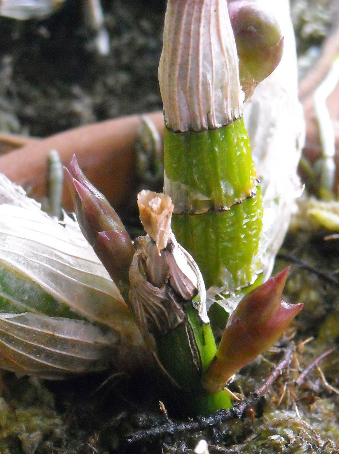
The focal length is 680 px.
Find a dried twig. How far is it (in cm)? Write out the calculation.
Position in the image: (215, 417)
Edge pixels: (129, 444), (289, 362)
Size in the image = sqrt((289 - 129)^2 + (444 - 362)^2) = 180 px
Actual size: about 3.2 cm
Distance = focal length * actual size / size in the image = 680 * 3.2 / 180 = 12.1 cm
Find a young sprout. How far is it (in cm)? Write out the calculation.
Position in the image: (101, 225)
Edge pixels: (71, 160), (127, 284)
Size in the image = sqrt((127 - 71)^2 + (284 - 160)^2) = 136 px
Actual size: about 2.3 cm
Distance = focal length * actual size / size in the image = 680 * 2.3 / 136 = 11.5 cm
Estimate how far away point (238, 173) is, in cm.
12.1
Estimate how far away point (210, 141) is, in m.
0.116
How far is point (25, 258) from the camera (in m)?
0.124
